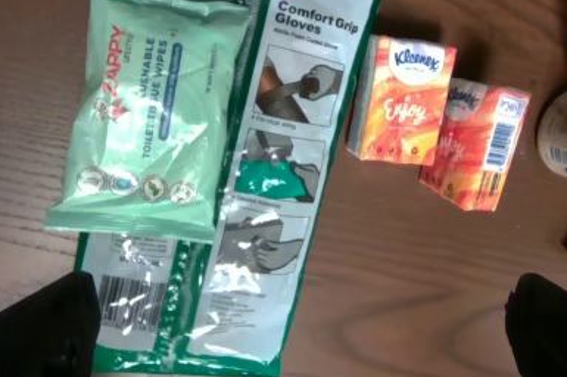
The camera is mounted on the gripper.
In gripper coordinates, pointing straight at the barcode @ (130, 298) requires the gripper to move down.
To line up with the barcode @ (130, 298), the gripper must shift left.
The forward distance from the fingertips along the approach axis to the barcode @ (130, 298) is 5.2 inches.
